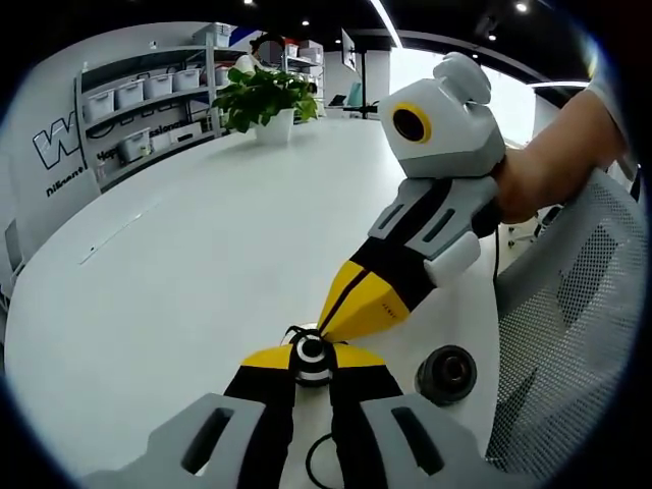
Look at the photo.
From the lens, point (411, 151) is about 12.3 centimeters away.
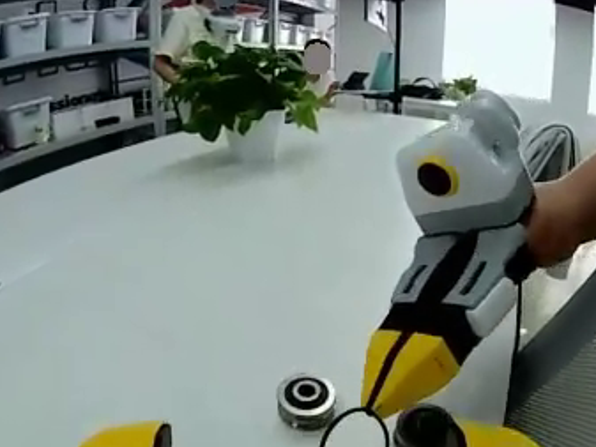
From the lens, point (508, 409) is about 26.0 centimeters away.
